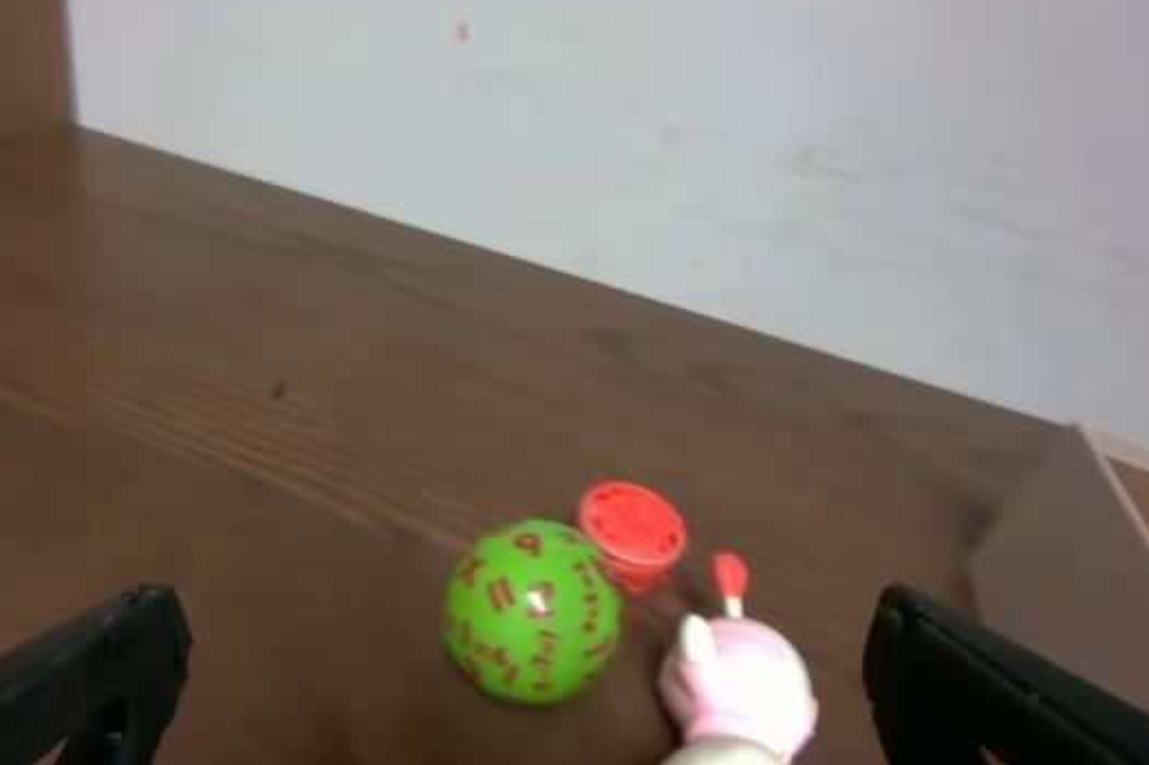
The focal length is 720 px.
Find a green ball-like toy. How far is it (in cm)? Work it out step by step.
Pixel: (532, 605)
Endpoints: (532, 521), (532, 702)
Size in pixels = 702 - 521 = 181 px
Physical size: about 6.1 cm
Distance from the camera = focal length * physical size / size in pixels = 720 * 6.1 / 181 = 24.3 cm
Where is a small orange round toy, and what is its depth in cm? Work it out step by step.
Pixel: (629, 521)
Endpoints: (606, 484), (665, 577)
Size in pixels = sqrt((665 - 606)^2 + (577 - 484)^2) = 110 px
Physical size: about 5.3 cm
Distance from the camera = focal length * physical size / size in pixels = 720 * 5.3 / 110 = 34.7 cm
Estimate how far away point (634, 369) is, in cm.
50.9
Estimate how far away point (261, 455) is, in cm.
35.5
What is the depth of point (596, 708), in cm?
27.8
